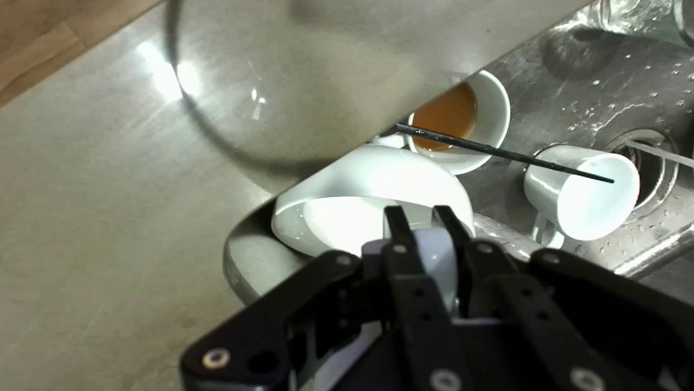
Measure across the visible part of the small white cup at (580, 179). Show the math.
Real span ≈ 9.3 cm
Endpoints: (576, 147), (589, 240)
Apparent span = √((589 − 576)² + (240 − 147)²) = 94 px
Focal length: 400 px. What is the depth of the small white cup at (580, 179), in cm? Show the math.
Depth = focal length × real span / apparent span = 400 × 9.3 / 94 = 39.6 cm
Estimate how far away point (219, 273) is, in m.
0.20
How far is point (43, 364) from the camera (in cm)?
20.5
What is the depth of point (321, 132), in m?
0.18
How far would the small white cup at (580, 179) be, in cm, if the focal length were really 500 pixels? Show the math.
Depth = focal length × real span / apparent span = 500 × 9.3 / 94 = 49.5 cm
